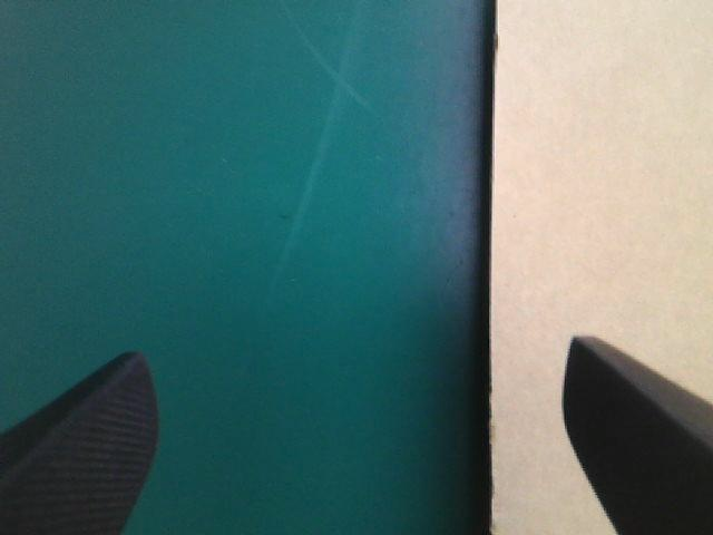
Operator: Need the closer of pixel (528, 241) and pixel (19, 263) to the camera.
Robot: Pixel (528, 241) is nearer the lens.
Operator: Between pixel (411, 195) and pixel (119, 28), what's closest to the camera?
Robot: Pixel (411, 195) is in front.
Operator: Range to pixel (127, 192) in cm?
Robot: It's about 26.4 centimeters away.
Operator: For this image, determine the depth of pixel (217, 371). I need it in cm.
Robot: I'd estimate 24.7 centimeters.
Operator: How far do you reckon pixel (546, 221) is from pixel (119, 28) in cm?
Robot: I'd say 22.3 centimeters.
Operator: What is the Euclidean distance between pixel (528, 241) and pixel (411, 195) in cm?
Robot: The distance is about 5.2 centimeters.
